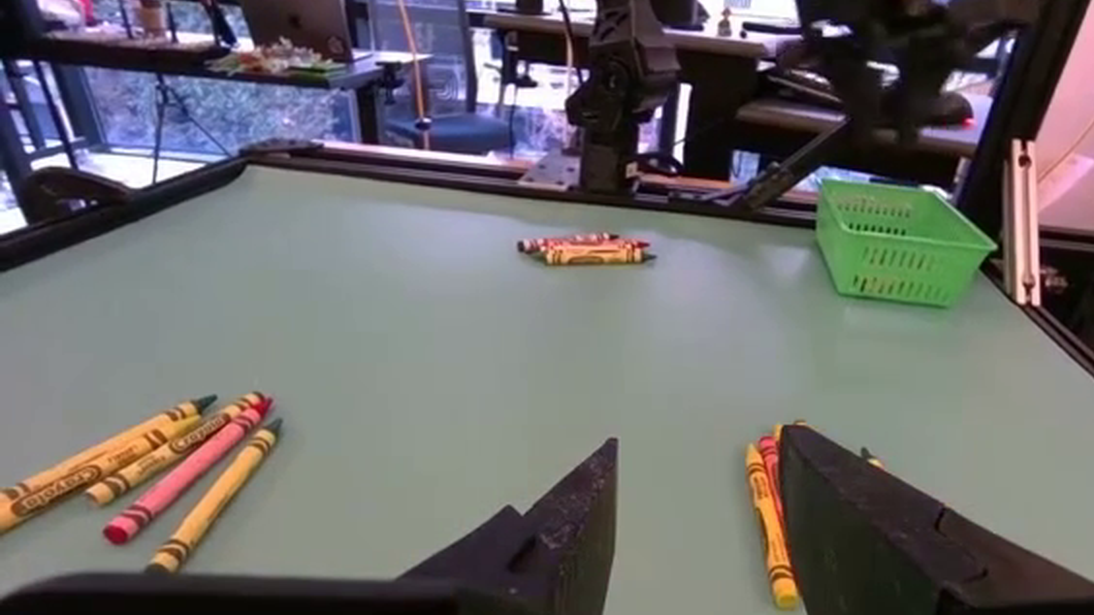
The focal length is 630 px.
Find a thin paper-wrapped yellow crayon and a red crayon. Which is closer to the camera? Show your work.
Thin paper-wrapped yellow crayon: pixel (179, 546), depth ≈ 22.2 cm
Red crayon: pixel (175, 484), depth ≈ 25.0 cm
Depths: 22.2 < 25.0
Closer: thin paper-wrapped yellow crayon
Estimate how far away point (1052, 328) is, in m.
0.466
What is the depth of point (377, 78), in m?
2.020
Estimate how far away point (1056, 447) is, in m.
0.339
